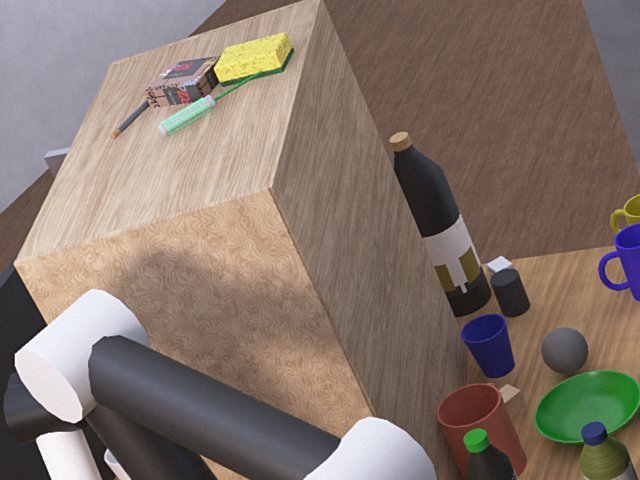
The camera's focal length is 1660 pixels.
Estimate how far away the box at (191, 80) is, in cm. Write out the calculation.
Real size ~ 9.1 cm
Edges: (147, 87), (217, 77)
Size in the image = sqrt((217 - 147)**2 + (87 - 77)**2) = 71 px
Distance from the camera = focal length * real size / size in the image = 1660 * 9.1 / 71 = 212.8 cm
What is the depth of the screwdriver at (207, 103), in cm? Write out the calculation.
Real size ~ 15.2 cm
Edges: (160, 132), (261, 71)
Size in the image = sqrt((261 - 160)**2 + (132 - 71)**2) = 118 px
Distance from the camera = focal length * real size / size in the image = 1660 * 15.2 / 118 = 213.8 cm
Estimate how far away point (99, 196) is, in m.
1.966
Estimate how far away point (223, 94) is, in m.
2.059
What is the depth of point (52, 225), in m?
1.947
